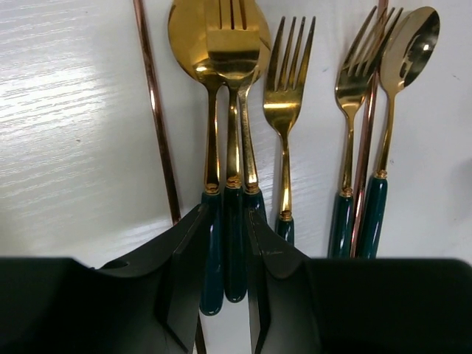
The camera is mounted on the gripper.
If the gold spoon located at (x=410, y=47) were turned to face the fork located at (x=284, y=92), would it be facing to the right or left in the photo?

Left.

If you subtract the horizontal image position of the gold spoon located at (x=410, y=47) from that of the fork located at (x=284, y=92), measured from the left edge, is the result positive?

No.

